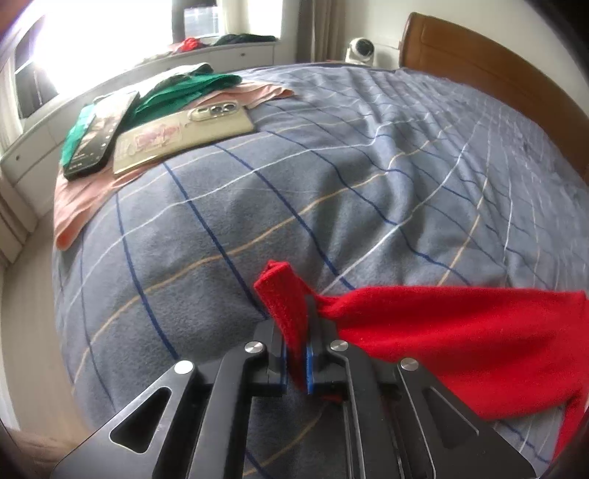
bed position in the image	(331, 166)
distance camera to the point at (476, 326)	0.086 m
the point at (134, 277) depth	0.099 m
